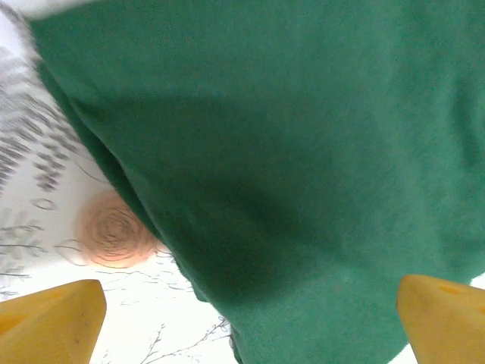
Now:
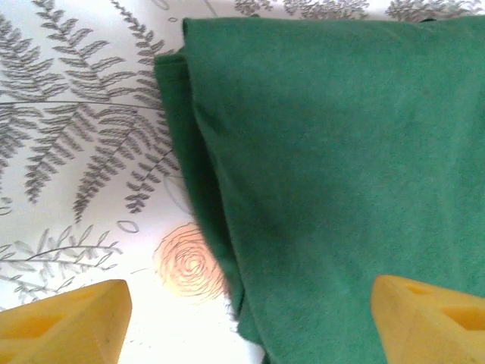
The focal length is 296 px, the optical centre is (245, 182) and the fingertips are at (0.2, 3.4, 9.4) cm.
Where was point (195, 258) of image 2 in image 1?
[118, 224]
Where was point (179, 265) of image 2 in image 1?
[103, 232]
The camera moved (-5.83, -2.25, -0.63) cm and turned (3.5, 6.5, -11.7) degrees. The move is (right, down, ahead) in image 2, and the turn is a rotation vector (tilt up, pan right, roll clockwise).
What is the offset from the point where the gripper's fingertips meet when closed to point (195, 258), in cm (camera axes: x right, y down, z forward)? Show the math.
Match in image 1: (118, 224)
Lens distortion: small
Without the rotation = (118, 224) rotated by (-3.5, -6.5, 11.7) degrees = (67, 213)
Shift in x = 67 - 195 = -128 px
Pixels from centre = 67 - 245 = -178 px
Depth = (focal length * move right - pixels from centre * move ahead) / shift = (296 * (-5.83) - (-178) * (-0.63)) / (-128) = (-1725.68 - 112.14) / (-128) = -1837.82 / (-128) = 14.4 cm
Right of the camera = (x - centre x) * depth / focal length = (195 - 245) * 14.4 / 296 = -2.4 cm
Down from the camera = (y - centre y) * depth / focal length = (258 - 182) * 14.4 / 296 = 3.7 cm
From the fingertips = (right, down, depth) - fingertips = (-2.4, 3.7, 14.4) - (0.2, 3.4, 9.4) = (-2.6, 0.3, 5.0) cm
Would the fingertips close on that exact spot? no
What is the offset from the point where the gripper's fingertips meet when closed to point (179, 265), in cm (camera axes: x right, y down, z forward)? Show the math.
Match in image 1: (103, 232)
Lens distortion: small
Without the rotation = (103, 232) rotated by (-3.5, -6.5, 11.7) degrees = (48, 219)
Shift in x = 48 - 179 = -131 px
Pixels from centre = 48 - 245 = -197 px
Depth = (focal length * move right - pixels from centre * move ahead) / shift = (296 * (-5.83) - (-197) * (-0.63)) / (-131) = (-1725.68 - 124.11) / (-131) = -1849.79 / (-131) = 14.1 cm
Right of the camera = (x - centre x) * depth / focal length = (179 - 245) * 14.1 / 296 = -3.1 cm
Down from the camera = (y - centre y) * depth / focal length = (265 - 182) * 14.1 / 296 = 4.0 cm
From the fingertips = (right, down, depth) - fingertips = (-3.1, 4.0, 14.1) - (0.2, 3.4, 9.4) = (-3.3, 0.6, 4.7) cm
Would the fingertips close on that exact spot? no
